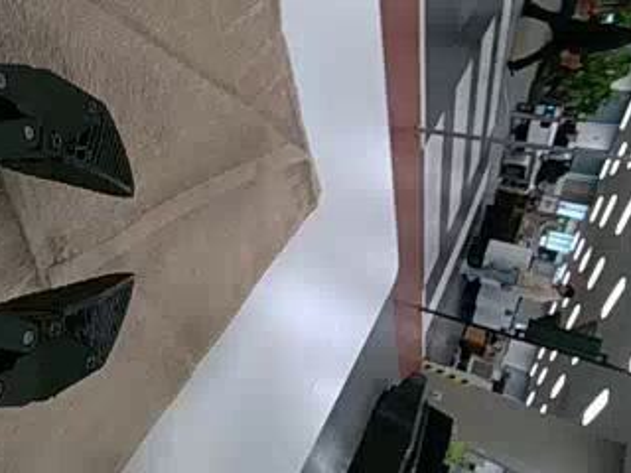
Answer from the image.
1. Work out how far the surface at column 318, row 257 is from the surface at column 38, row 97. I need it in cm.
40.6 cm
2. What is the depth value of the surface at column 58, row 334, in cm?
14.0 cm
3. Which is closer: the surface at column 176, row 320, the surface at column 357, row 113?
the surface at column 176, row 320
